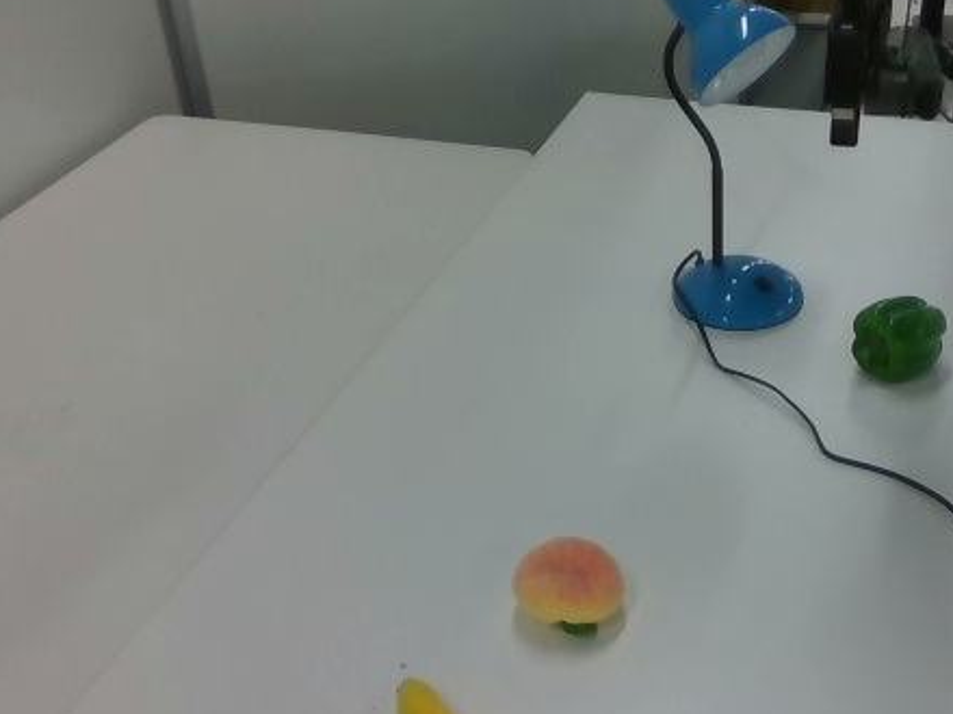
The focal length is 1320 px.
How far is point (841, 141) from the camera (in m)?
1.040
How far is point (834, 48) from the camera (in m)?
0.979
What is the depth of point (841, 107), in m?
1.020
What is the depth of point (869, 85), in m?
1.107
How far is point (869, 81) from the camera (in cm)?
110.4
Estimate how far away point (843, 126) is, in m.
1.030
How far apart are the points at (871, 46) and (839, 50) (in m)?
0.044
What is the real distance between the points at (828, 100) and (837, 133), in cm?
4.0
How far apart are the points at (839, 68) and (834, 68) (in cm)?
0.3
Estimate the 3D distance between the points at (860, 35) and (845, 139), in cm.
9.1
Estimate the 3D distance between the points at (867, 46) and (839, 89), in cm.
4.5
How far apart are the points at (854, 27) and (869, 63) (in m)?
0.044
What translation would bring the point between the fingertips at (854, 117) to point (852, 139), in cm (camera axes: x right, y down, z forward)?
-1.0, 2.7, -4.1
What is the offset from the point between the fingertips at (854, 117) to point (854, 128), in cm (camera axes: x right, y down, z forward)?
-1.0, 2.0, -4.7
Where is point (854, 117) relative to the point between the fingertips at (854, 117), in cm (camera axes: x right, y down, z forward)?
-1.1, 1.3, -5.2
